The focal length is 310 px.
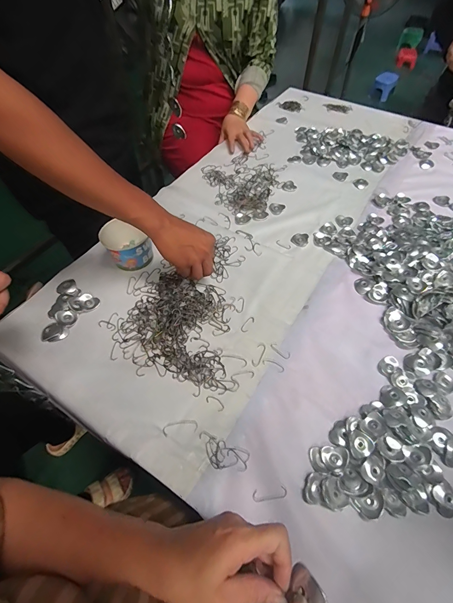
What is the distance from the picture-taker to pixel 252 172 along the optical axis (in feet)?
2.654

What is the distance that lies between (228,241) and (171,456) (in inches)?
16.82

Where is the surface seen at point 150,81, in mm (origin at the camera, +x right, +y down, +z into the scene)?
(-239, -695, 966)

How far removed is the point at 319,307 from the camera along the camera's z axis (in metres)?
0.565

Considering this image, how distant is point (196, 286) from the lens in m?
0.592

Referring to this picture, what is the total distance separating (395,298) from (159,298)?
0.433m

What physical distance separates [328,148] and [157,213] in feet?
2.026

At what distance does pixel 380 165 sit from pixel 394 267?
1.274 ft

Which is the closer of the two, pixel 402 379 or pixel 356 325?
pixel 402 379

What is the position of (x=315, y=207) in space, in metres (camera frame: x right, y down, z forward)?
(0.211, -0.224, 0.726)

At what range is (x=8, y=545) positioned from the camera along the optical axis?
265 millimetres

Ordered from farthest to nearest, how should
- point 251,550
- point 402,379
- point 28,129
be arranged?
point 402,379, point 28,129, point 251,550

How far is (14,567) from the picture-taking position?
25.6 centimetres

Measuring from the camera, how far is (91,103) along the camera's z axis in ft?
1.701

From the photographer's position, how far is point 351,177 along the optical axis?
0.790m

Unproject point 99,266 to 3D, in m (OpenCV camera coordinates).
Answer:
(-0.263, -0.072, 0.631)

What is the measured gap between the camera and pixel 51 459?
3.671 feet

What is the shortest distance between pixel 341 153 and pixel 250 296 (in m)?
0.549

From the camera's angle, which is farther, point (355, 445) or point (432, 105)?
point (432, 105)

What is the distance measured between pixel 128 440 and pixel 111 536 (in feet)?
0.577

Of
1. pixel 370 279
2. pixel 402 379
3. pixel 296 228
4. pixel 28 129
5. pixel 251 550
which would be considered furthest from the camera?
pixel 296 228

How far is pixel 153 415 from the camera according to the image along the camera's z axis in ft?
1.504

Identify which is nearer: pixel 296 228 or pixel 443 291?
pixel 443 291
